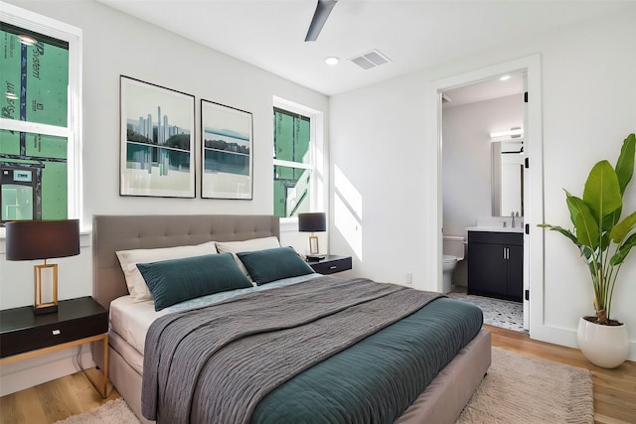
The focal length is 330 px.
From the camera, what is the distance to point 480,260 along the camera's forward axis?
453cm

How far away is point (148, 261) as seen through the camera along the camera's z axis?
249cm

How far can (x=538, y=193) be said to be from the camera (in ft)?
10.1

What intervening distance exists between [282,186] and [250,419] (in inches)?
132

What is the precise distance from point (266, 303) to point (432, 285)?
2293mm

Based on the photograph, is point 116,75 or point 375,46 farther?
point 375,46

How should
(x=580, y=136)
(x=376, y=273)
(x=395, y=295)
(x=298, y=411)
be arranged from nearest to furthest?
(x=298, y=411) < (x=395, y=295) < (x=580, y=136) < (x=376, y=273)

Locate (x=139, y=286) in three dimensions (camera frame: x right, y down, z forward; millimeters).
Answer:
(-1270, 531, 2359)

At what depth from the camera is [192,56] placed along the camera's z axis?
3.19 m

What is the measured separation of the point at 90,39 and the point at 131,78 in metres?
0.36

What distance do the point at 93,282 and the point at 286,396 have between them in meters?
2.11

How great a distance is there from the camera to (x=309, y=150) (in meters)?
4.72

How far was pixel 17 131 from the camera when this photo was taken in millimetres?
2318

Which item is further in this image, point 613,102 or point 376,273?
point 376,273

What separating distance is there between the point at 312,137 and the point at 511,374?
358 centimetres

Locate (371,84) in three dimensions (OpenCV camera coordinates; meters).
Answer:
(0.68, -1.64, 4.27)

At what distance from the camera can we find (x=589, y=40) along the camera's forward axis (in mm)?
2852

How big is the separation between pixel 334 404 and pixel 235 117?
3.08 m

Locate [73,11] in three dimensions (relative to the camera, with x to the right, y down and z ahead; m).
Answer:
(-1.83, -1.50, 2.48)

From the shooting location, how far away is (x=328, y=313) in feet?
6.24

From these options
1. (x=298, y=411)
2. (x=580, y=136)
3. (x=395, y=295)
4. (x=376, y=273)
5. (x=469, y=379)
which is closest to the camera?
(x=298, y=411)

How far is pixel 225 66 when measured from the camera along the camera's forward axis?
3.47 m

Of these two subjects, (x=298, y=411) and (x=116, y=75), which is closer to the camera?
(x=298, y=411)
